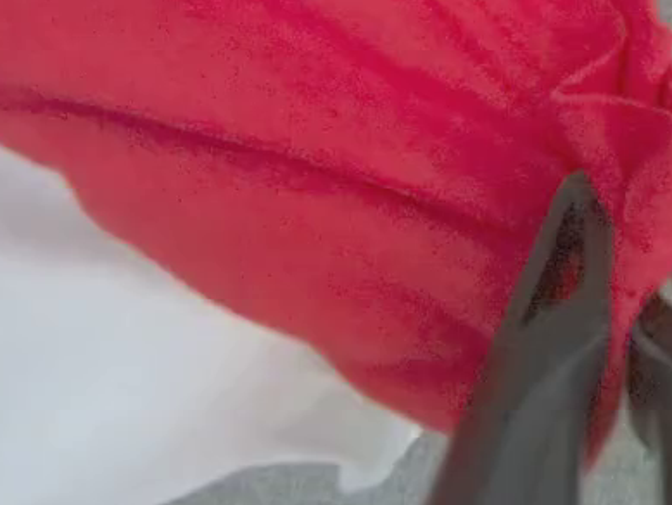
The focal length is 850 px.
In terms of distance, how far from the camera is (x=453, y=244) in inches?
4.85

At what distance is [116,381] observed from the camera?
14.3 centimetres

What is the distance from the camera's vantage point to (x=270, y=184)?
0.421ft

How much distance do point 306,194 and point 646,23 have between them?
54 mm

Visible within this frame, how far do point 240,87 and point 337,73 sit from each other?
0.044 feet

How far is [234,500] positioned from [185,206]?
0.212 ft

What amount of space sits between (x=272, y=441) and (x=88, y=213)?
43mm

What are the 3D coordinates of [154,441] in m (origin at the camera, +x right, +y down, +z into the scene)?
(-0.026, 0.028, 0.147)

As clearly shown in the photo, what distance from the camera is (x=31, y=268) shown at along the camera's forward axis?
0.141m

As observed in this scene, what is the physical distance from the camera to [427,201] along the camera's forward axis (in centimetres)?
12.3

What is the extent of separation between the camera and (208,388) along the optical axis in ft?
0.466

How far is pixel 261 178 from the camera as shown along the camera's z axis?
0.421 ft

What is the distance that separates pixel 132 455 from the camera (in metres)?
0.148

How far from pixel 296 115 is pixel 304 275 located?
0.023 meters

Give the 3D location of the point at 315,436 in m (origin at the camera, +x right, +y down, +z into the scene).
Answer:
(-0.002, 0.027, 0.141)

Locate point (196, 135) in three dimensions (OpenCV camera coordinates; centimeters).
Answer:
(-1.9, -1.7, 13.0)

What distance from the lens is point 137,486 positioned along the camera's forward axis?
151mm
